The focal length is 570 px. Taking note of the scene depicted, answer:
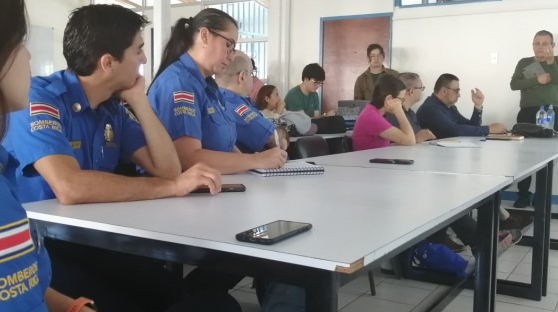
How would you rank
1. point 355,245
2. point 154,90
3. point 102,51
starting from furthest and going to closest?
point 154,90, point 102,51, point 355,245

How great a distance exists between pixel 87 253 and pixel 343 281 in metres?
0.81

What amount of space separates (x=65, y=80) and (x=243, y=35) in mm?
6451

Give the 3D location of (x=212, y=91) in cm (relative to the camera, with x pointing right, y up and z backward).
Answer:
(-24, 23, -204)

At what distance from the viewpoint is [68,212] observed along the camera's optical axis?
1.15 meters

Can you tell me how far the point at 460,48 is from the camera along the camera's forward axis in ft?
19.2

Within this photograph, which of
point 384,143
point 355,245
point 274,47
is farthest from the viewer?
point 274,47

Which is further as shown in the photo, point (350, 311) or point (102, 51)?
point (350, 311)

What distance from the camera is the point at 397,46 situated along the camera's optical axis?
6.21 metres

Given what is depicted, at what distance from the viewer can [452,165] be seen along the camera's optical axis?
221 centimetres

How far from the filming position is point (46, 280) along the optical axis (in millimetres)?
764

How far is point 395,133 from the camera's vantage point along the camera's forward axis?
10.8ft

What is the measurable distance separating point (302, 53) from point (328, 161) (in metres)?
4.83

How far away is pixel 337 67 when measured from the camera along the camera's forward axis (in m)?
6.78

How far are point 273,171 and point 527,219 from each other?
80.7 inches

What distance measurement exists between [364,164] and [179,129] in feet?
2.61

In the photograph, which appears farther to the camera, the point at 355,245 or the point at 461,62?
the point at 461,62

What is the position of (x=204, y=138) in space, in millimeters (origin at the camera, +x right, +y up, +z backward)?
(-266, 62, -2006)

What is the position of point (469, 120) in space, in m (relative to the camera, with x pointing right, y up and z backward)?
(1.69, 0.31, -5.07)

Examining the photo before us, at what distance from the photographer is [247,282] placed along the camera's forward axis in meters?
2.73

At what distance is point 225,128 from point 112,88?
0.57m

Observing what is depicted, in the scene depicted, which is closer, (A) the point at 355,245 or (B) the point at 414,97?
(A) the point at 355,245

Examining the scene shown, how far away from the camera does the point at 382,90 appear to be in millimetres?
3412
